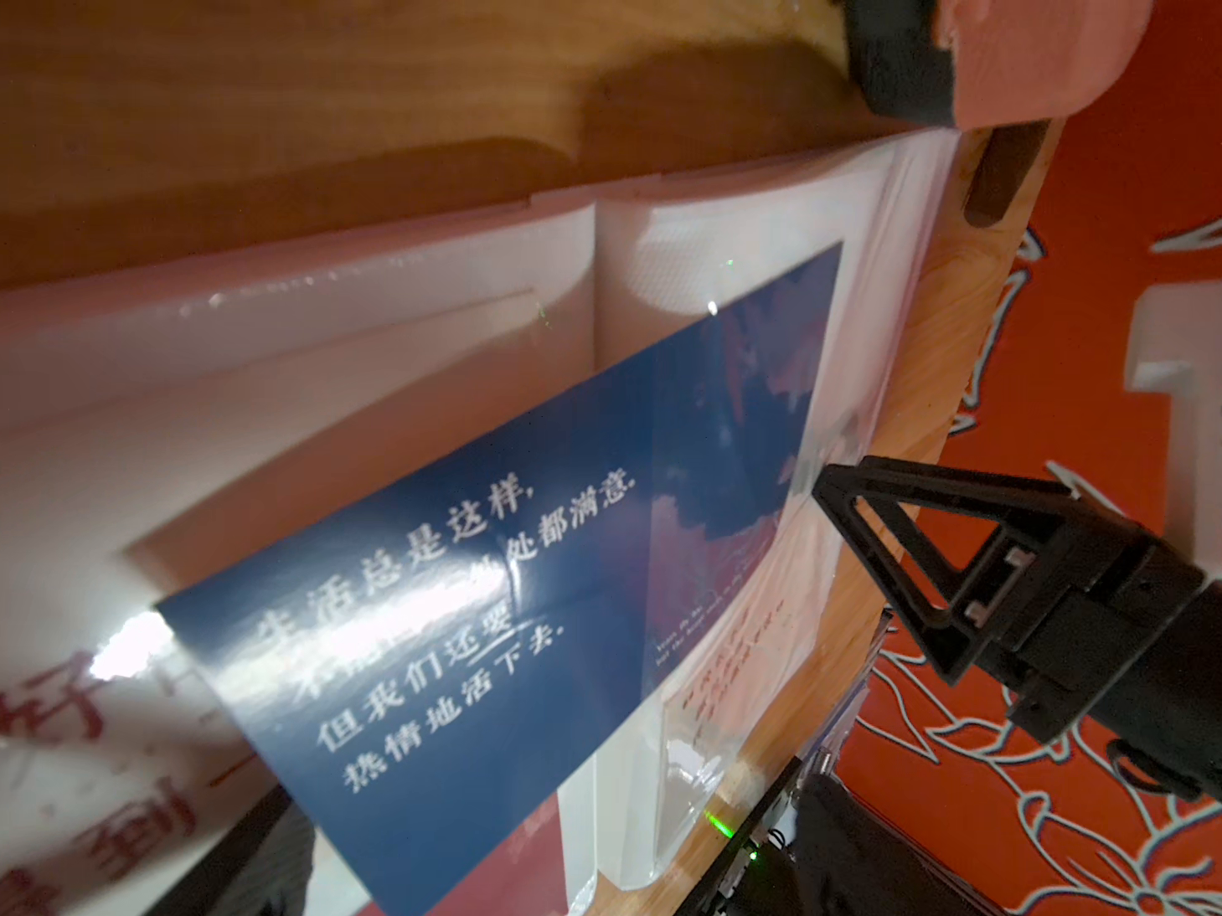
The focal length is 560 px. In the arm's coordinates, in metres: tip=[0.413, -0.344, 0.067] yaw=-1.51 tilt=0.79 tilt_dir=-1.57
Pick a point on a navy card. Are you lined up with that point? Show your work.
Navy card: at (479, 608)
Spot straight below the gripper: (468, 717)
Offset right in the picture ≈ 0.005 m
Offset up in the picture ≈ 0.023 m
Picture right, in the arm's axes = (cos(yaw), sin(yaw)) = (cos(-1.51), sin(-1.51)) = (0.061, -0.998)
Picture up, in the arm's axes = (-sin(yaw), cos(yaw)) = (0.998, 0.061)
Move = offset right × picture right + offset up × picture up = 0.005 × (0.061, -0.998) + 0.023 × (0.998, 0.061) = (0.023, -0.004) m
Target = tip + move = (0.413, -0.344) + (0.023, -0.004) = (0.436, -0.348) m
Length of the move = √(0.023² + (-0.004)²) = 0.023 m
Lined up (within 0.02 m)? 0.023 ≥ 0.02, so no
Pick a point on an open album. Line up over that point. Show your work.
Open album: at (1, 435)
Spot straight below the gripper: (468, 717)
Offset right in the picture ≈ -0.044 m
Offset up in the picture ≈ 0.067 m
Picture right, in the arm's axes = (cos(yaw), sin(yaw)) = (cos(-1.51), sin(-1.51)) = (0.061, -0.998)
Picture up, in the arm's axes = (-sin(yaw), cos(yaw)) = (0.998, 0.061)
Move = offset right × picture right + offset up × picture up = -0.044 × (0.061, -0.998) + 0.067 × (0.998, 0.061) = (0.064, 0.048) m
Target = tip + move = (0.413, -0.344) + (0.064, 0.048) = (0.477, -0.296) m
Length of the move = √(0.064² + 0.048²) = 0.080 m
Lined up to begin with (within 0.02 m)? 0.080 ≥ 0.02, so no
